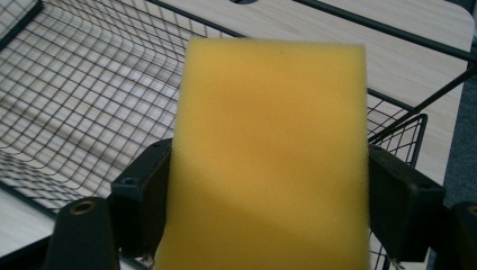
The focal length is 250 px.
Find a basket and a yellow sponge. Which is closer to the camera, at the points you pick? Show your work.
Basket: pixel (93, 53), depth: about 25.6 cm
Yellow sponge: pixel (267, 197), depth: about 8.0 cm
Comparison: 8.0 < 25.6
Answer: yellow sponge
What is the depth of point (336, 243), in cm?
7.7
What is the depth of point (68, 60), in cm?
25.3
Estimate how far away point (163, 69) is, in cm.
24.9
